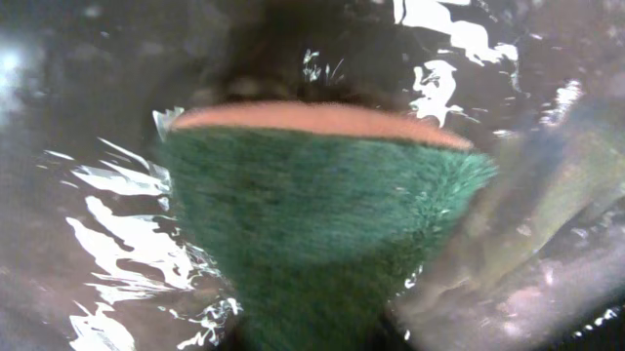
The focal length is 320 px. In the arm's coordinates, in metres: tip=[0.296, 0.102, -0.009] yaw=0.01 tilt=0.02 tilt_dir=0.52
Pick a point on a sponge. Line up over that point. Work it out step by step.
Sponge: at (319, 211)
Spot straight below the gripper: (310, 288)
Offset right in the picture ~ 0.001 m
Offset up in the picture ~ 0.037 m
Picture right, in the arm's axes = (cos(yaw), sin(yaw)) = (cos(0.01), sin(0.01)) = (1.000, 0.010)
Picture up, in the arm's axes = (-sin(yaw), cos(yaw)) = (-0.010, 1.000)
Move = offset right * picture right + offset up * picture up = 0.001 * (1.000, 0.010) + 0.037 * (-0.010, 1.000) = (0.001, 0.037) m
Target = tip + move = (0.296, 0.102) + (0.001, 0.037) = (0.297, 0.139) m
Distance to move = sqrt(0.001**2 + 0.037**2) = 0.037 m
Lined up to begin with (within 0.02 m)? 0.037 >= 0.02, so no
